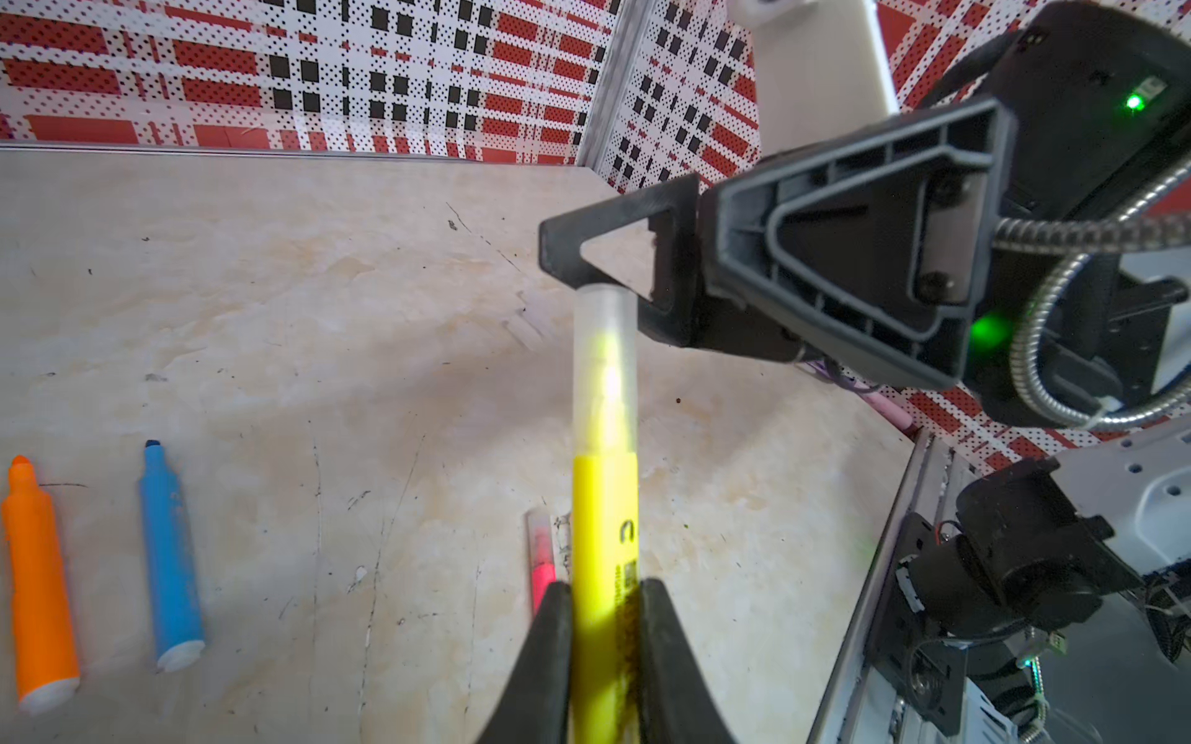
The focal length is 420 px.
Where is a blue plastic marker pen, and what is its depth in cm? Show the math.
Pixel: (163, 509)
Edges: (158, 441), (182, 667)
Apparent span = sqrt((182 - 158)**2 + (667 - 441)**2) = 227 px
True span ~ 11.8 cm
Distance = focal length * true span / apparent span = 420 * 11.8 / 227 = 21.8 cm
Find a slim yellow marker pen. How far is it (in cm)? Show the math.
Pixel: (605, 533)
Edges: (572, 514), (638, 514)
Apparent span = 638 - 572 = 66 px
True span ~ 1.4 cm
Distance = focal length * true span / apparent span = 420 * 1.4 / 66 = 8.9 cm
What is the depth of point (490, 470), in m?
0.313
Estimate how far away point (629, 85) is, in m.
0.775
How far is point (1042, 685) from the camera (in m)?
0.359
